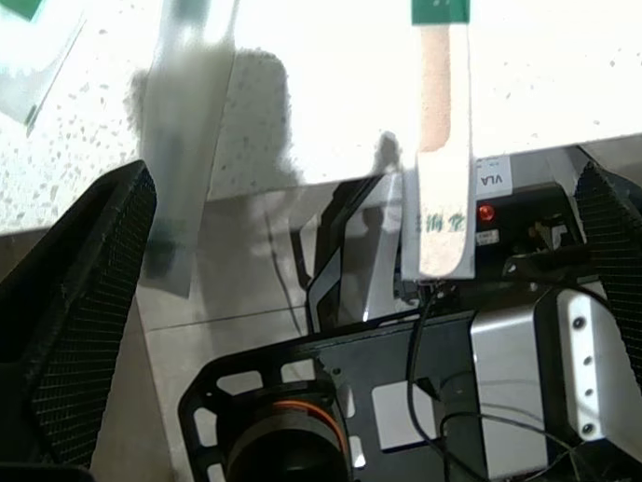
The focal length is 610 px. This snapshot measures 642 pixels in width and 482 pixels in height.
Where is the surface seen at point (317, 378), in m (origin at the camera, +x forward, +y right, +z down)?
(0.481, -0.003, 0.108)

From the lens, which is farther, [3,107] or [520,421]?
[520,421]

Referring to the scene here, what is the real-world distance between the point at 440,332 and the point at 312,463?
0.475 feet

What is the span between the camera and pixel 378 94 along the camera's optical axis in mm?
299

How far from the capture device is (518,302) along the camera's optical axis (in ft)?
1.59

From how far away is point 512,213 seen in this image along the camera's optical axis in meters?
0.99

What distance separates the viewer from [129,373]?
1112mm

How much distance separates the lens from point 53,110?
0.28 m

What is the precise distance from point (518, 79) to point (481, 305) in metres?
0.23

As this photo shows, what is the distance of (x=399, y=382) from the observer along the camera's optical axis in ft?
1.60

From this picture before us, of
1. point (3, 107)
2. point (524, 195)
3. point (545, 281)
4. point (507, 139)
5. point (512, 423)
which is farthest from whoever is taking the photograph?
point (524, 195)

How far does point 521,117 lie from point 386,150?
0.07 m

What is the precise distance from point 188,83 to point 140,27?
3.6 cm

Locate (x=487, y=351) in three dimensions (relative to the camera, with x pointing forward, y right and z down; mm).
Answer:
(479, 131, 86)

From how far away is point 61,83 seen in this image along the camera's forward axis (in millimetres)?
282

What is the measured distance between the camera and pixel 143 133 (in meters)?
0.28

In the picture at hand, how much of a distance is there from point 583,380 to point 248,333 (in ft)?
2.79

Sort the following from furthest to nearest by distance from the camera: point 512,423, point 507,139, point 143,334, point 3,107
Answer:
1. point 143,334
2. point 512,423
3. point 507,139
4. point 3,107

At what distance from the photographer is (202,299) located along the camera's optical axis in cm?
123.4

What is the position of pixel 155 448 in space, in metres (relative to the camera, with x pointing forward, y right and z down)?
(1.203, -0.327, 0.408)

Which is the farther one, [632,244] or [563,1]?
[563,1]

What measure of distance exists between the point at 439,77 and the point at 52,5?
18.5 centimetres

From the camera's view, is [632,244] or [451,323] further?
[451,323]
